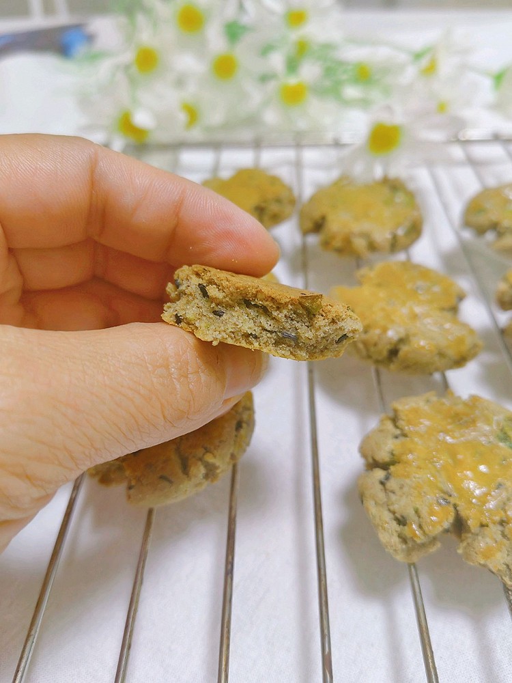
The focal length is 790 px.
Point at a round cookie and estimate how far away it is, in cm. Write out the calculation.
Location: (181, 460)
Edge pixels: (101, 483), (252, 427)
Apparent size = √((252 − 101)² + (483 − 427)²) = 161 px
Real size ≈ 4.5 cm
Depth = focal length × real size ÷ apparent size = 790 × 4.5 ÷ 161 = 22.1 cm
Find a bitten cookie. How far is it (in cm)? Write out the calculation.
Location: (259, 313)
Edge pixels: (168, 294), (356, 335)
Apparent size = √((356 − 168)² + (335 − 294)²) = 192 px
Real size ≈ 4.6 cm
Depth = focal length × real size ÷ apparent size = 790 × 4.6 ÷ 192 = 18.9 cm
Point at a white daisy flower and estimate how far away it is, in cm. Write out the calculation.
Location: (390, 145)
Edge pixels: (344, 165), (424, 130)
Apparent size = √((424 − 344)² + (165 − 130)²) = 87 px
Real size ≈ 3.4 cm
Depth = focal length × real size ÷ apparent size = 790 × 3.4 ÷ 87 = 30.9 cm
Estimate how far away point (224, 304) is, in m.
0.193
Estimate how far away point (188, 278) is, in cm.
19.7
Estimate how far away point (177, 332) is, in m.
0.187
